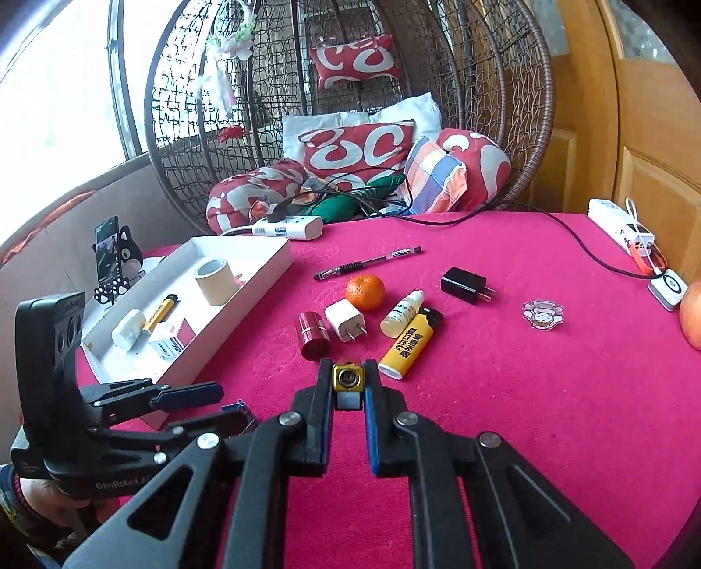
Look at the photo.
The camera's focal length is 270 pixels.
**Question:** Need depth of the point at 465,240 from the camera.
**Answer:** 357 mm.

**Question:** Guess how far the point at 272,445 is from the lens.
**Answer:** Depth: 64 mm.

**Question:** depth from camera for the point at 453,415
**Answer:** That's 175 mm.

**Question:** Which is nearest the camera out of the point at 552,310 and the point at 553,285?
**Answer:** The point at 552,310 is closer to the camera.

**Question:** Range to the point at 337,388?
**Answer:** Roughly 102 mm from the viewpoint.

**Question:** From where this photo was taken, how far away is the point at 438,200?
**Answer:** Roughly 434 mm.

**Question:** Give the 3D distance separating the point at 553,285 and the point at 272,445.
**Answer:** Around 324 mm, point to point.

